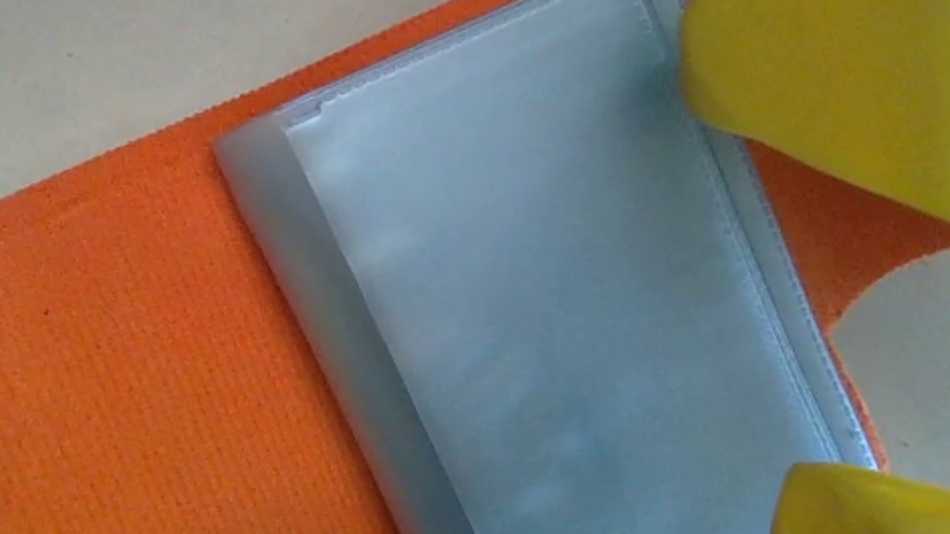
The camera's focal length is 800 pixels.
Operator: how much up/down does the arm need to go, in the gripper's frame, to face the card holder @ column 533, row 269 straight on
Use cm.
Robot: 1.8 up
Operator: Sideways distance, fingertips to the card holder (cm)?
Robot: 2.2 to the right
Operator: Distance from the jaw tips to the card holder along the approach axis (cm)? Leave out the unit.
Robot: 2.5
